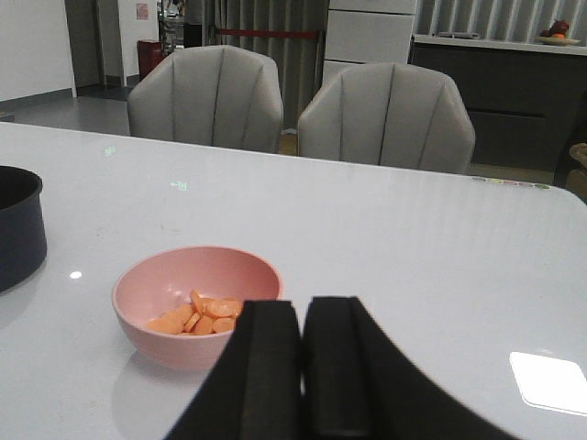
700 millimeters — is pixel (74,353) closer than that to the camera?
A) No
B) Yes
B
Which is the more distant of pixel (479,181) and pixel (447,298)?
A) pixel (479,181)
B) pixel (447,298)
A
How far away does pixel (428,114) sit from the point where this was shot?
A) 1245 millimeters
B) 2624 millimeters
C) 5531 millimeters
A
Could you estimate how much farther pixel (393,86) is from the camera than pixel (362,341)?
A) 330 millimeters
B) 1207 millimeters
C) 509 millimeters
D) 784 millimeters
B
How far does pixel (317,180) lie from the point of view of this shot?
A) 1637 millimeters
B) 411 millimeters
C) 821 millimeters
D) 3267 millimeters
C
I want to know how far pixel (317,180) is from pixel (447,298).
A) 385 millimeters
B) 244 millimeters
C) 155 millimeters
A
